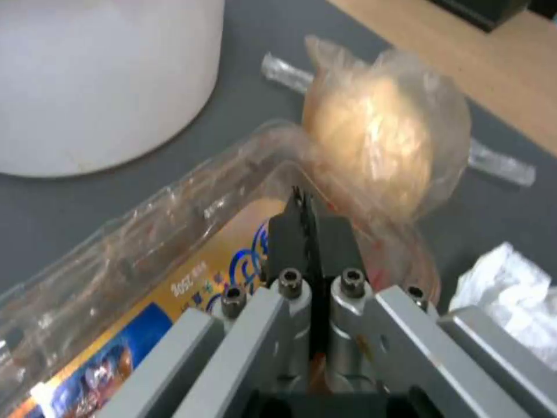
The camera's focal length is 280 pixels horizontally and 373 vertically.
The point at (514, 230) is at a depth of 17 centimetres.
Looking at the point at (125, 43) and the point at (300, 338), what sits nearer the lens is the point at (300, 338).
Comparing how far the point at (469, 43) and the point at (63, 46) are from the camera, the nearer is the point at (63, 46).
